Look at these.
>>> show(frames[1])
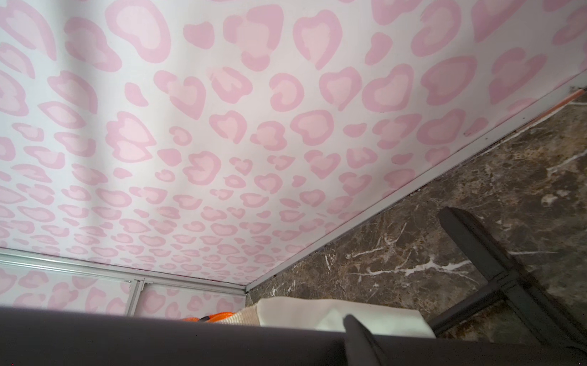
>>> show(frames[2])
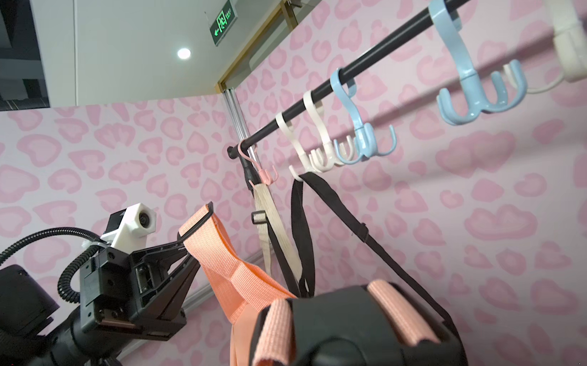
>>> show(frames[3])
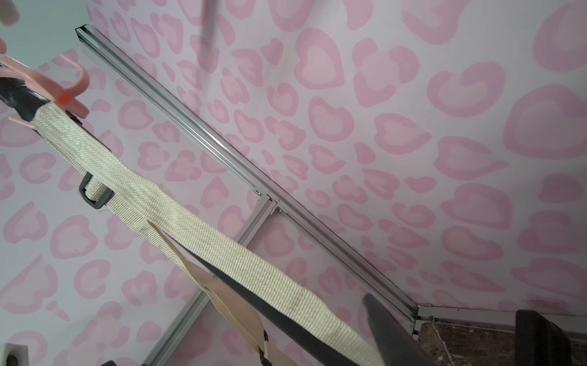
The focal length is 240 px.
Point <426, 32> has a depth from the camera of 24 centimeters.
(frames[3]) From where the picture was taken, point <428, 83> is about 26 centimeters away.
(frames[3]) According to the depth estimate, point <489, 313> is 42 centimeters from the camera.
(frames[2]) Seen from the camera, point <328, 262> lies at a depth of 68 centimeters.
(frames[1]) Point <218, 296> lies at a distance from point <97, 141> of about 63 centimeters.
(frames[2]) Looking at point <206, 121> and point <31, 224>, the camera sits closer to point <31, 224>.
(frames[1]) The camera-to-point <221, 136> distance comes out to 38 centimeters.
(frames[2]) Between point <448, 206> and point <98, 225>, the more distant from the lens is point <98, 225>.
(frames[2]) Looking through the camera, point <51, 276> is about 52 centimeters away.
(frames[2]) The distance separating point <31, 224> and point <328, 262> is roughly 74 centimeters.
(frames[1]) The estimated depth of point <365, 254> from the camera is 49 centimeters.
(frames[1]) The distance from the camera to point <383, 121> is 37 centimeters.
